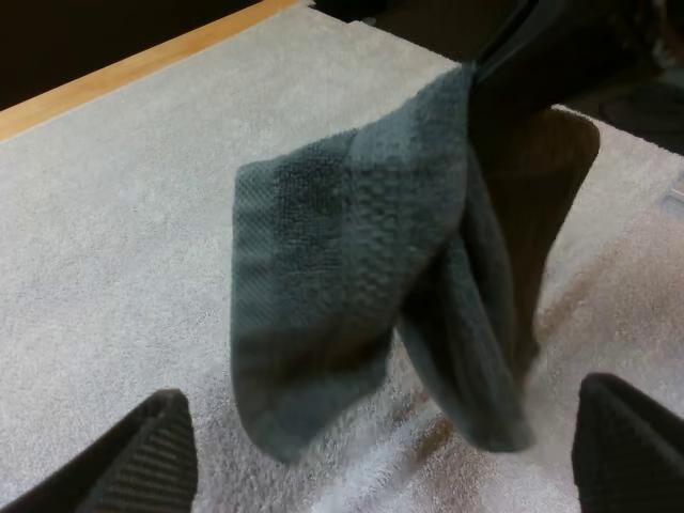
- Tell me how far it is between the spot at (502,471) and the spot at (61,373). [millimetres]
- My estimate is 305 millimetres.
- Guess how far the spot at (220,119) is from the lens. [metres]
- The spot at (220,119) sits about 0.68 metres away.
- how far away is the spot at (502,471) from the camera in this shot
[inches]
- About 16 inches from the camera.
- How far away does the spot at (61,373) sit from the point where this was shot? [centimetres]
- 46 centimetres, roughly.
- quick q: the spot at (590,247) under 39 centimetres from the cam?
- no
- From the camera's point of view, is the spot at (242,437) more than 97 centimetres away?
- no
